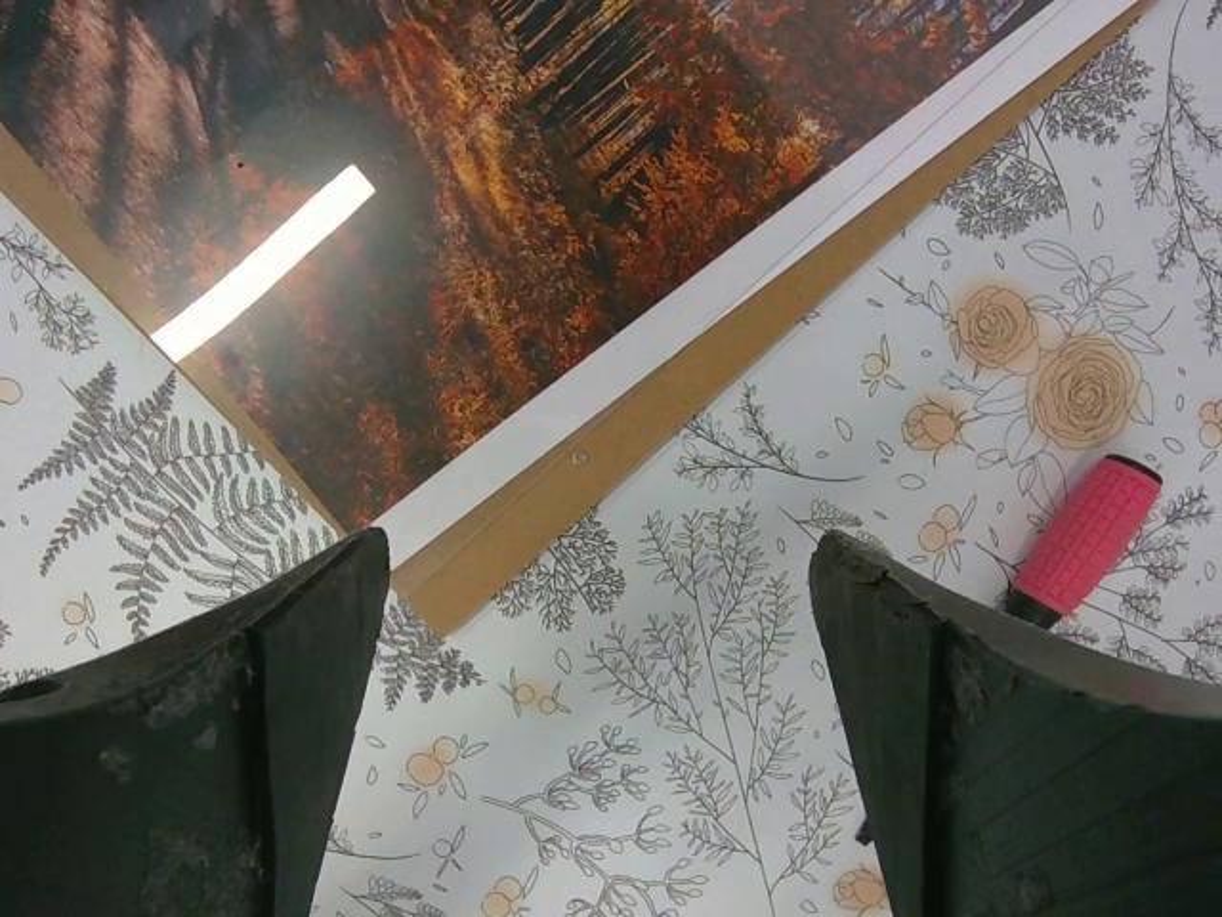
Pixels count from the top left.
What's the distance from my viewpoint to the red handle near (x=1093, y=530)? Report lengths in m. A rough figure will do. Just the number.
0.24
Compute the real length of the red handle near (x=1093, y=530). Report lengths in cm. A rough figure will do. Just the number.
5
